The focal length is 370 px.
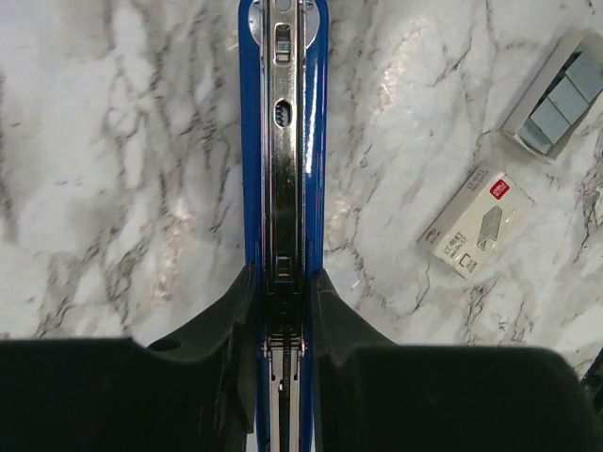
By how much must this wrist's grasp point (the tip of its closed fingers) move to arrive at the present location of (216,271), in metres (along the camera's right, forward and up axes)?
(-0.039, 0.041, -0.002)

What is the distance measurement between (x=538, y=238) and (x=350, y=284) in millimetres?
117

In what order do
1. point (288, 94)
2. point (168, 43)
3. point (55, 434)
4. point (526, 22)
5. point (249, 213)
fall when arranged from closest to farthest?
point (55, 434), point (288, 94), point (249, 213), point (168, 43), point (526, 22)

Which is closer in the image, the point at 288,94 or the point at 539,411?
the point at 539,411

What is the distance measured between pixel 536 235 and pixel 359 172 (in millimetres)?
117

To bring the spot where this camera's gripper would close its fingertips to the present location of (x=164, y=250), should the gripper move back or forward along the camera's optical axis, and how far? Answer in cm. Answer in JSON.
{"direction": "forward", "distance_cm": 3.4}

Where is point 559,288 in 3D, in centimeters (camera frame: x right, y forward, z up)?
(16.1, 23.0, -3.7)

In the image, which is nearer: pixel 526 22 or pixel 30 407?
pixel 30 407

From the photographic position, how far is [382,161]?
0.188 metres

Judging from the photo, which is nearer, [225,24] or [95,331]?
[225,24]

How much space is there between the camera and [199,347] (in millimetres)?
72

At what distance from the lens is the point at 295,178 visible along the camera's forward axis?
0.120 metres

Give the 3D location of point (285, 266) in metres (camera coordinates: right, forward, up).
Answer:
(-0.006, 0.124, -0.012)

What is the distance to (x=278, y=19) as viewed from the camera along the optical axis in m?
0.112

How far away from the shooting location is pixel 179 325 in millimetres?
195

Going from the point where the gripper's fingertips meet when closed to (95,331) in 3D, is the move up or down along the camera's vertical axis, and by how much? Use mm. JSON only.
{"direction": "down", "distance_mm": 34}

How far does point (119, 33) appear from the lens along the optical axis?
15.4 centimetres

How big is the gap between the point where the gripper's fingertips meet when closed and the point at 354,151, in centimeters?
7.5

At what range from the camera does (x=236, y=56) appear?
0.163m

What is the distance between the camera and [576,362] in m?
0.250

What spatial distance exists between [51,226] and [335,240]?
0.451ft

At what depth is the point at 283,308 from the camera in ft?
0.360

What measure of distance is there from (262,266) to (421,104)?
0.119m

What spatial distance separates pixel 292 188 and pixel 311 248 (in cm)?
2.5

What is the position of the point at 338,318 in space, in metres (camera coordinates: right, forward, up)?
(0.009, 0.092, -0.022)

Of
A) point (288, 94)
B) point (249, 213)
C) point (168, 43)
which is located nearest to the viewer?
point (288, 94)

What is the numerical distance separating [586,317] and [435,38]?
0.671 ft
